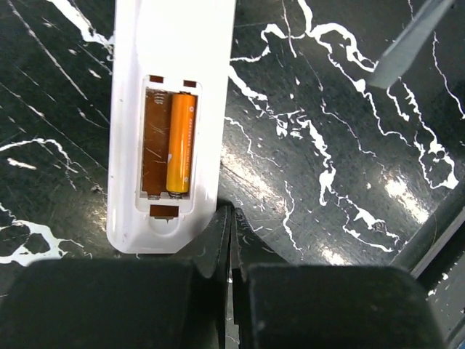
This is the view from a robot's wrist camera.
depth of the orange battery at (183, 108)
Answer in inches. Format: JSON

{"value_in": 4.8}

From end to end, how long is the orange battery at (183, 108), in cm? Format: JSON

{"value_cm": 4.7}

